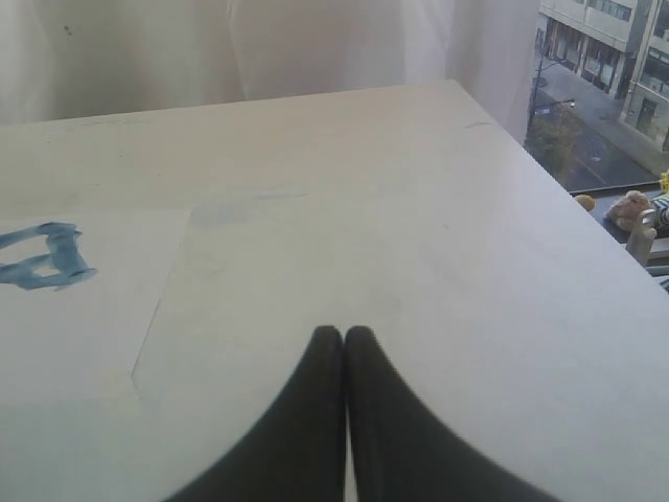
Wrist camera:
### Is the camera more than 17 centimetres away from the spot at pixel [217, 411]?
yes

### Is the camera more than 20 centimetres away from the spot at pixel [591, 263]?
yes

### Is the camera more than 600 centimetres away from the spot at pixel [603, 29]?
no

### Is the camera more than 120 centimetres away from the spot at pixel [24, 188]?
no

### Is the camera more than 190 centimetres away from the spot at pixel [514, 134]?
no

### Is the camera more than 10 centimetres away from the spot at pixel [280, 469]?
no

